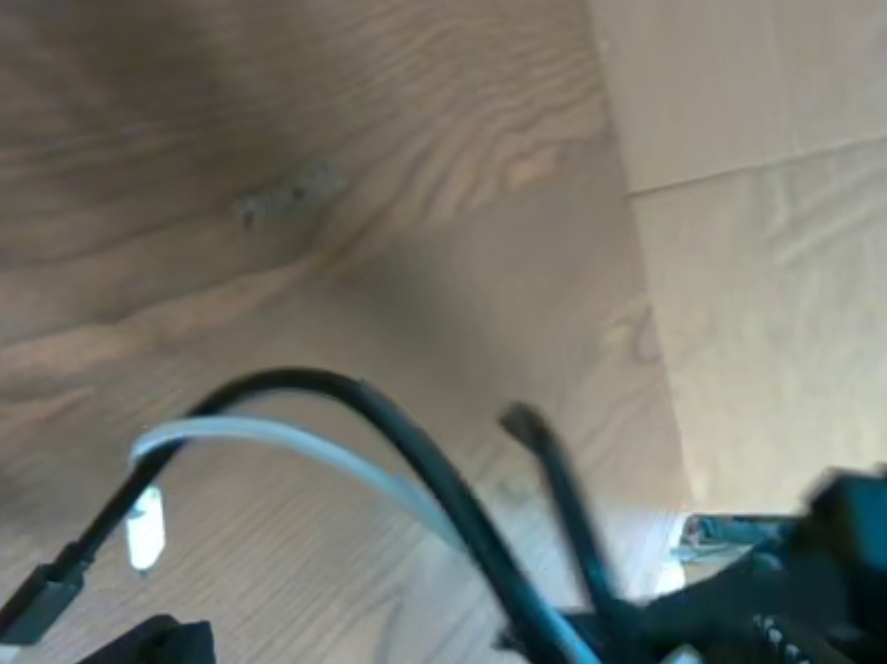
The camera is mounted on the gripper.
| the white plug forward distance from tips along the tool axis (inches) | 6.4 |
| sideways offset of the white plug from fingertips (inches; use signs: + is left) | 5.0 |
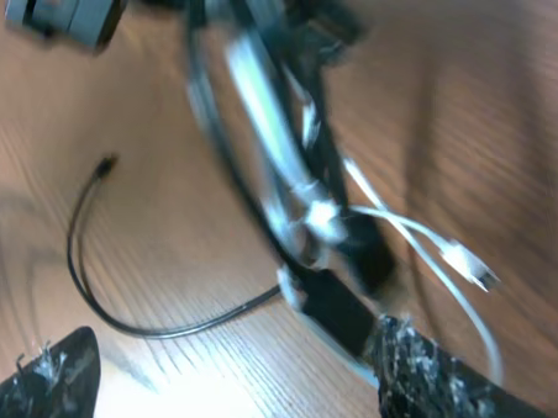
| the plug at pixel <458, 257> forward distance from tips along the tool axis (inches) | 5.7 |
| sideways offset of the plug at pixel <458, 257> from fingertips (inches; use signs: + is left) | -5.6 |
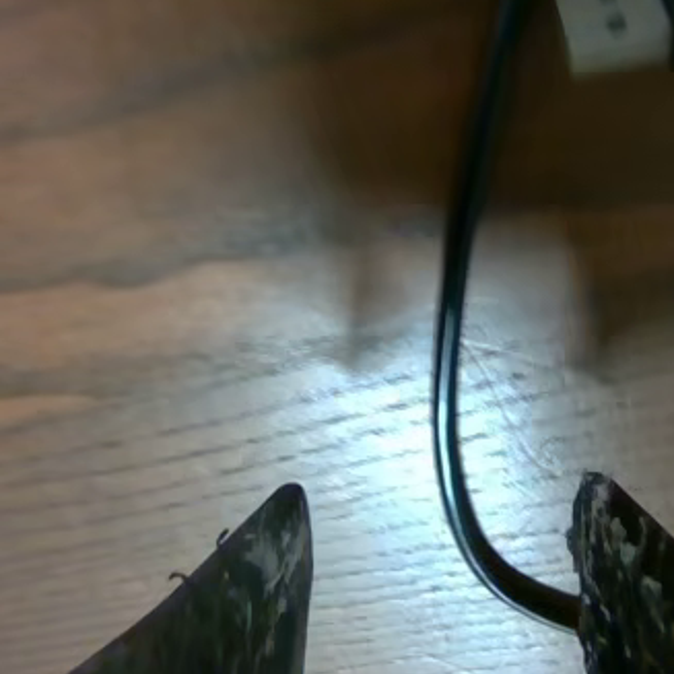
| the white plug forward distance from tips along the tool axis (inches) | 1.1 |
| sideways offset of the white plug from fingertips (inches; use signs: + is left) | -1.0 |
